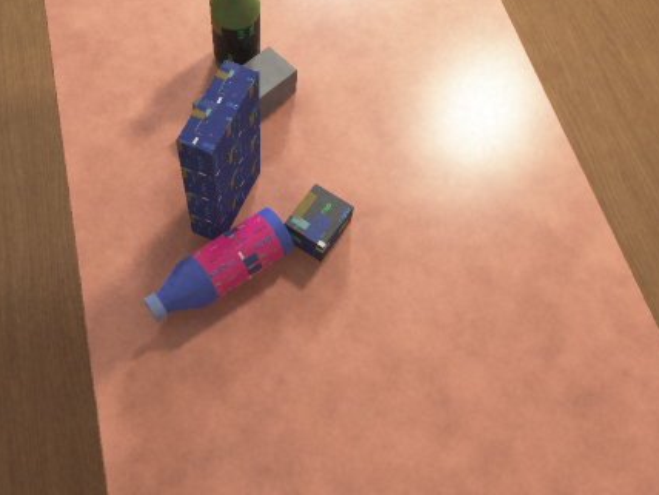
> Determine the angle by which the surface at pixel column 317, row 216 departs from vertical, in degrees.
Roughly 90 deg.
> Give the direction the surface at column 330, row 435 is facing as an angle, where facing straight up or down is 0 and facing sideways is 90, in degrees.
Roughly 0 deg.
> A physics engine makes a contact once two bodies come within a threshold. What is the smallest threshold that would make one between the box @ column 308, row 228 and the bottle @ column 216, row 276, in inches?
Roughly 0.2in.
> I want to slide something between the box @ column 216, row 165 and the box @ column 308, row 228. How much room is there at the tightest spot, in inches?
Roughly 2.5in.
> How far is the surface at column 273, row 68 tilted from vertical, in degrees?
Roughly 90 deg.
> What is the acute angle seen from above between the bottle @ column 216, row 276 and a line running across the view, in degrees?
Roughly 37 deg.
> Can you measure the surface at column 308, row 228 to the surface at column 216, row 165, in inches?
Roughly 6.5in.
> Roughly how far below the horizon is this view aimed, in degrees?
Roughly 64 deg.
